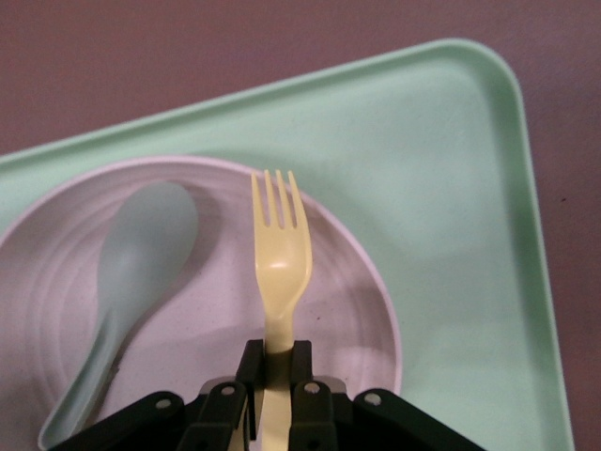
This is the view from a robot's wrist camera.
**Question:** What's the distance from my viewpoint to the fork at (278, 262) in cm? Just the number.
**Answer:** 14.7

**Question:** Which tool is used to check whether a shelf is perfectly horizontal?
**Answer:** A spirit level

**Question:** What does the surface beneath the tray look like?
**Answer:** It is a plain, dull reddish-brown surface.

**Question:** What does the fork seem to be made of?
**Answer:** Plastic

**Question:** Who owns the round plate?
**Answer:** I can't tell from the photo who owns the plate.

